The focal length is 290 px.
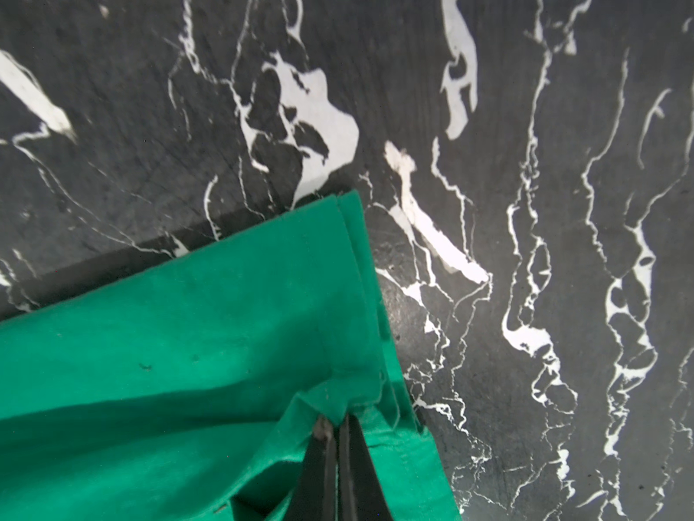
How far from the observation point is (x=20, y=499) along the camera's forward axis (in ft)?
0.406

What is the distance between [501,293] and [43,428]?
215 millimetres

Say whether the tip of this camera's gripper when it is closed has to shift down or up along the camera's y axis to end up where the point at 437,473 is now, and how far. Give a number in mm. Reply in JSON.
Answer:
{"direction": "down", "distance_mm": 60}

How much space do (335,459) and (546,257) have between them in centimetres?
12.5

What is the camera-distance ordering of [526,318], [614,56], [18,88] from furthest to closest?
1. [526,318]
2. [614,56]
3. [18,88]

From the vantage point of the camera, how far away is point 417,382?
0.499 ft

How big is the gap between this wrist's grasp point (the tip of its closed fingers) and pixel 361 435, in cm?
1.5

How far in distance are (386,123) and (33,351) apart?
0.524 ft

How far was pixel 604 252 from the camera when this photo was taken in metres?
0.142

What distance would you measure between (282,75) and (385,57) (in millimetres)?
36

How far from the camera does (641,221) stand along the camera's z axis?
13.9 centimetres

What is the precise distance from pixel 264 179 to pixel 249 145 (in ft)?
0.039

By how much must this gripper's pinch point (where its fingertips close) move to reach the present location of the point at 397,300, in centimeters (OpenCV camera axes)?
(2.5, -3.5, 3.9)

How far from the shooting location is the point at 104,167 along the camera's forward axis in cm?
9.8

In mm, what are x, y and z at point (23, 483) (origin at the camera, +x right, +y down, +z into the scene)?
(-143, 92, 123)

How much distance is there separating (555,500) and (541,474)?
34 millimetres

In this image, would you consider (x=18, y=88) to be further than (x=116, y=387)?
No

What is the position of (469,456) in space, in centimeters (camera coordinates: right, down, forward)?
(7.4, 11.1, 17.8)

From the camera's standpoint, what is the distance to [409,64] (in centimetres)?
10.3

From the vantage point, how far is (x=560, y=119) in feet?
0.384

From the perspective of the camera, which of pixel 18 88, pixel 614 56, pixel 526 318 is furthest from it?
pixel 526 318

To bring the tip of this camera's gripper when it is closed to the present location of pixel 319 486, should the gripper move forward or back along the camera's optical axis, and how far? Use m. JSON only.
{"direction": "back", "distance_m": 0.032}

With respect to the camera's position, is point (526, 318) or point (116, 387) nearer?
point (116, 387)

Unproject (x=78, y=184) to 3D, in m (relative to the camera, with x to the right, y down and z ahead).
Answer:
(-0.093, -0.025, 0.099)

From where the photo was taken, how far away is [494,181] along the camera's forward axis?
0.121 m

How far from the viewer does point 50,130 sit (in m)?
0.092

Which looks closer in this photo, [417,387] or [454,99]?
[454,99]
